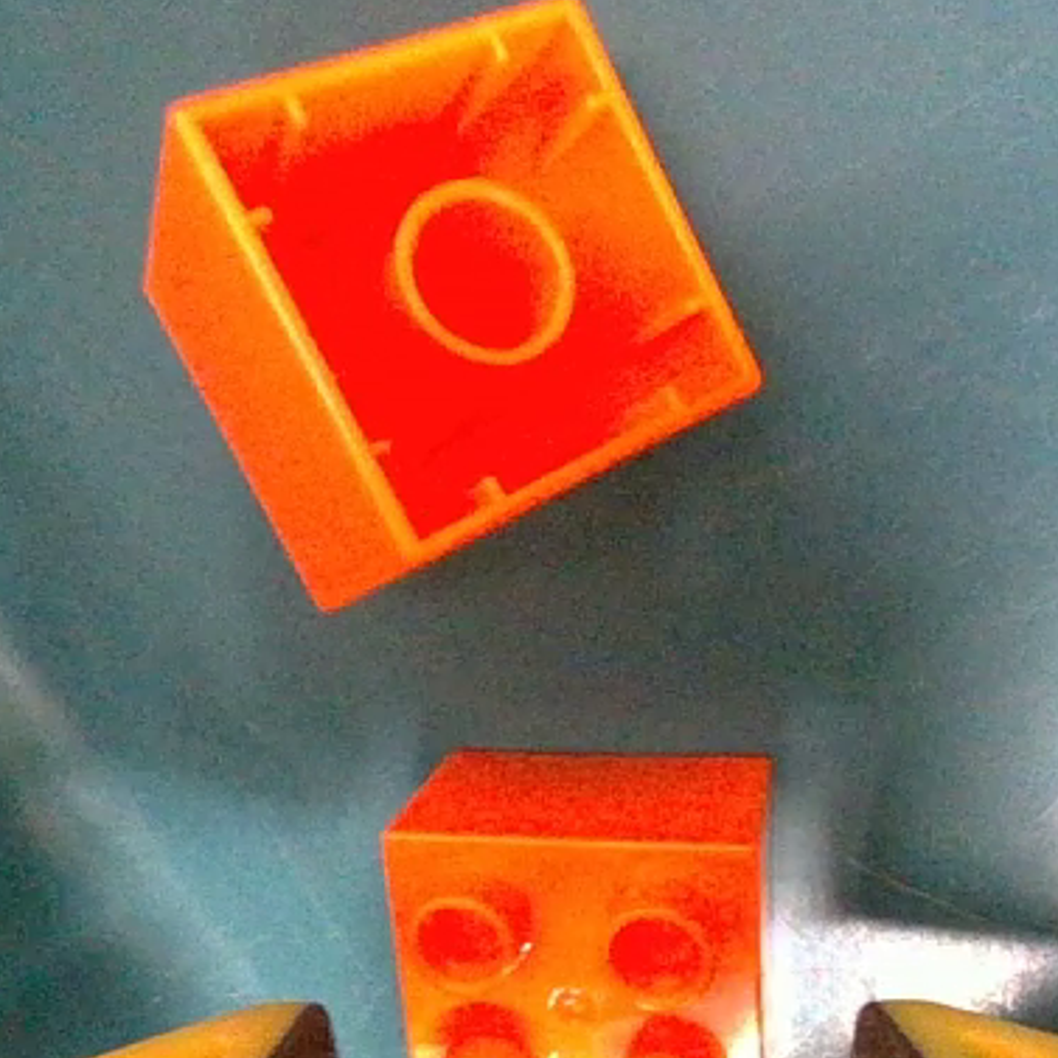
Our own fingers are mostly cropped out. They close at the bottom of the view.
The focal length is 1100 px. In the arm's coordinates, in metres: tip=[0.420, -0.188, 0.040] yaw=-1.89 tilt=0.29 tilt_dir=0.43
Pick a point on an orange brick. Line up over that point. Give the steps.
Orange brick: at (573, 891)
Going straight down, the gripper lands at: (594, 1052)
Offset right in the image ≈ -0.002 m
Offset up in the image ≈ 0.016 m
Image right, in the arm's axes = (cos(yaw), sin(yaw)) = (cos(-1.89), sin(-1.89)) = (-0.314, -0.949)
Image up, in the arm's axes = (-sin(yaw), cos(yaw)) = (0.949, -0.314)
Move = offset right × image right + offset up × image up = -0.002 × (-0.314, -0.949) + 0.016 × (0.949, -0.314) = (0.016, -0.003) m
Goal = tip + move = (0.420, -0.188) + (0.016, -0.003) = (0.436, -0.191) m
Distance to move = √(0.016² + (-0.003)²) = 0.016 m
Lined up before the move (within 0.02 m)? 0.016 < 0.02, so yes
